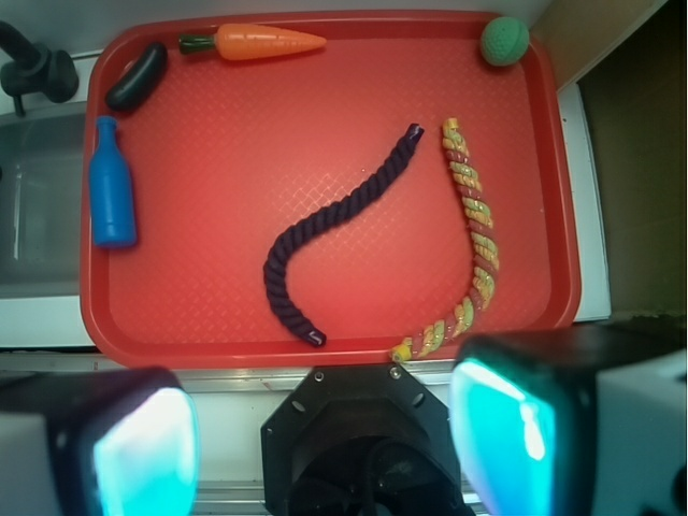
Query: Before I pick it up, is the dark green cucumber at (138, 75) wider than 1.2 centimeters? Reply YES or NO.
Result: YES
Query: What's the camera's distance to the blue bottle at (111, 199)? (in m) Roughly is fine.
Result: Approximately 0.27 meters.
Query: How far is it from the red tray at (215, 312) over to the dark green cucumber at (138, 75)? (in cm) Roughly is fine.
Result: About 21 centimeters apart.
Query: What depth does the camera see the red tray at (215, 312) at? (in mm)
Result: Depth: 291 millimeters.
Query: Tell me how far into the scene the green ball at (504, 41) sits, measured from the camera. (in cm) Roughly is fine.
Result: Estimated at 29 centimeters.
